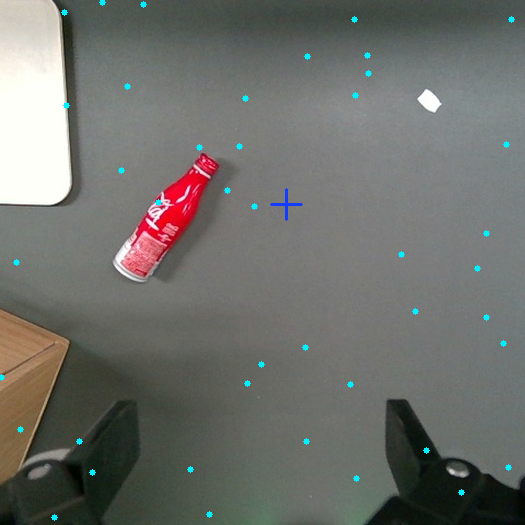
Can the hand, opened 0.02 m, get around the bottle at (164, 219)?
No
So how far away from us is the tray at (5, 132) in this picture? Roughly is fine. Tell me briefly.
Around 0.56 m.
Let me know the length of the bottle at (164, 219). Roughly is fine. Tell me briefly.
Looks like 0.19 m.
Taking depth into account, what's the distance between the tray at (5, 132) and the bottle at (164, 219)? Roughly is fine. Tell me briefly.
Straight line: 0.26 m.
